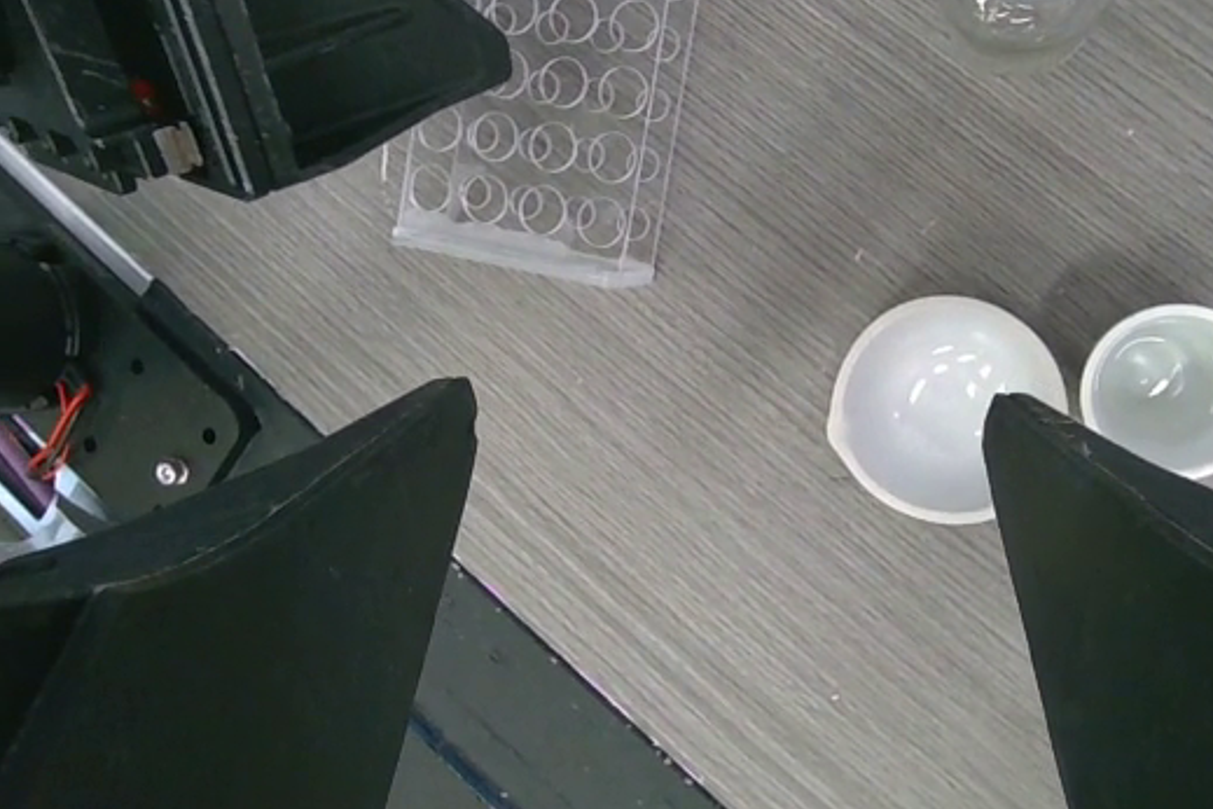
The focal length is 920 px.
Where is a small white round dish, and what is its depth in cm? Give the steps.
Pixel: (922, 375)
Edge pixels: (879, 496), (1003, 312)
Span in pixels = √((1003 − 879)² + (496 − 312)²) = 222 px
Physical span ≈ 6.4 cm
Distance = focal length × physical span / span in pixels = 920 × 6.4 / 222 = 26.5 cm
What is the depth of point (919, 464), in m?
0.268
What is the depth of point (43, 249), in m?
0.344
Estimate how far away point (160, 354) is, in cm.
33.8
